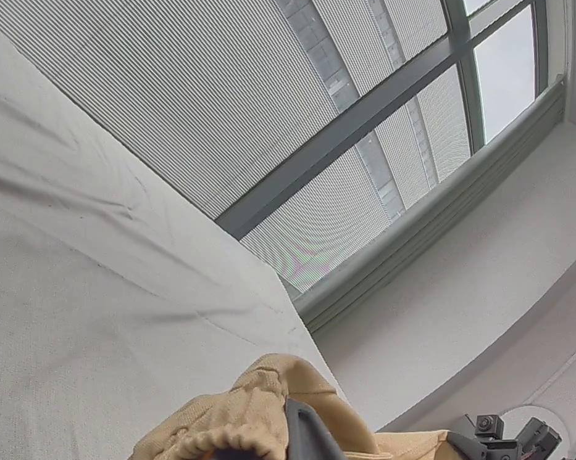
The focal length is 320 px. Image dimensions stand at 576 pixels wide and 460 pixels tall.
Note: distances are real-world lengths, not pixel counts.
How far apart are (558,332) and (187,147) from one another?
2752 mm

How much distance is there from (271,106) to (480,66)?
1302 mm

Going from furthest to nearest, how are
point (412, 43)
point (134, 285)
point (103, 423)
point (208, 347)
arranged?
point (412, 43), point (208, 347), point (134, 285), point (103, 423)

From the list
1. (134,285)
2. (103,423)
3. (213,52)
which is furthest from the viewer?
(213,52)

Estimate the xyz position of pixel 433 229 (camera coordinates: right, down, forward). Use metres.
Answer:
(0.969, -0.009, 2.034)

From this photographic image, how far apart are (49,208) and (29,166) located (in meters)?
0.10

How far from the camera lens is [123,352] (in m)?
0.39

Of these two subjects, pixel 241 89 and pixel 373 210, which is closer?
pixel 241 89

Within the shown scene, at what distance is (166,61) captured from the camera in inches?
40.13

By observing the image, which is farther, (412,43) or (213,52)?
(412,43)

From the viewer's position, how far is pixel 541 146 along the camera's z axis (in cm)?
209.9

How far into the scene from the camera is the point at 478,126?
187.4 cm

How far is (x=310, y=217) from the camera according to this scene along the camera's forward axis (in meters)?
1.68

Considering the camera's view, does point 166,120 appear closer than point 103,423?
No

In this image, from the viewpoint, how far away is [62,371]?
0.946ft

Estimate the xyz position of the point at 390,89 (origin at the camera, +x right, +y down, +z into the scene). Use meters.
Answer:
(0.508, -0.693, 1.472)

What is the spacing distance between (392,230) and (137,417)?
1.79 m

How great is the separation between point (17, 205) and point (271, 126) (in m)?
1.14

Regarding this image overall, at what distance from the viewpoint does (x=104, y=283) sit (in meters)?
0.45

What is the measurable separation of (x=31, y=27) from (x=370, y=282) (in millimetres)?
2125

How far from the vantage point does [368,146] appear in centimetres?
157.8

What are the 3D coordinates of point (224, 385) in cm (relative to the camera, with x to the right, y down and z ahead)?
(-11.7, 29.3, 55.5)

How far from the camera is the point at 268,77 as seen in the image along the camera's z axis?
1.24m
